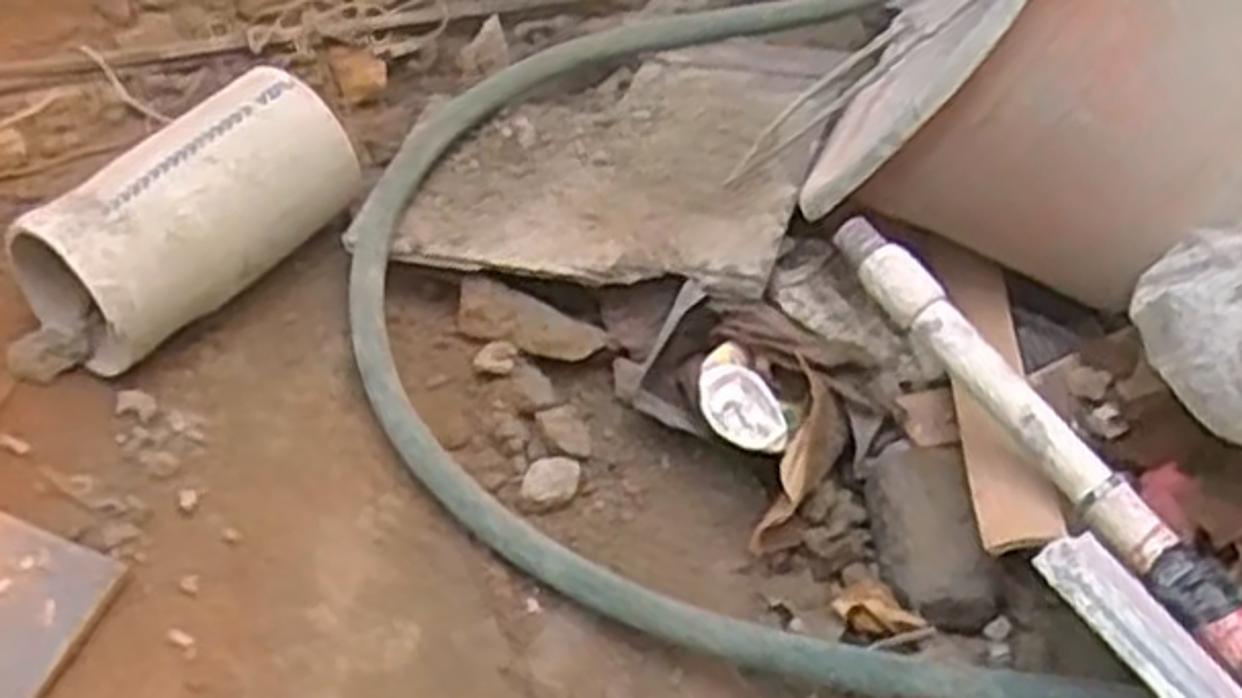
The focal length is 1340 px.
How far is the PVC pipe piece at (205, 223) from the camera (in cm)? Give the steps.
Endpoints: (9, 349), (347, 132)
Physical size ≈ 22.0 cm
Size in the image = √((347 - 9)² + (349 - 132)²) = 402 px
Depth = focal length × physical size / size in the image = 1340 × 22.0 / 402 = 73.3 cm
